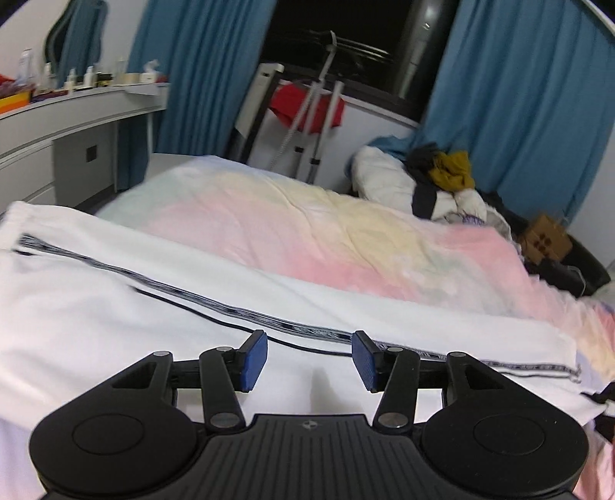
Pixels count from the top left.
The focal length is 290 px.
1. Estimate how far from the lens the surface at 287,54 is.
Approximately 1.48 meters.
2. farther from camera: the surface at 246,155 or the surface at 477,186?
The surface at 477,186.
3. Quick check: how far is the pastel bedspread @ 292,215 from the surface at 132,167?
Approximately 1.83 meters.
4. The pastel bedspread @ 292,215 — depth?
Approximately 0.58 meters.
5. Need to know if the surface at 186,172 is further from the camera than the surface at 152,188.
Yes.
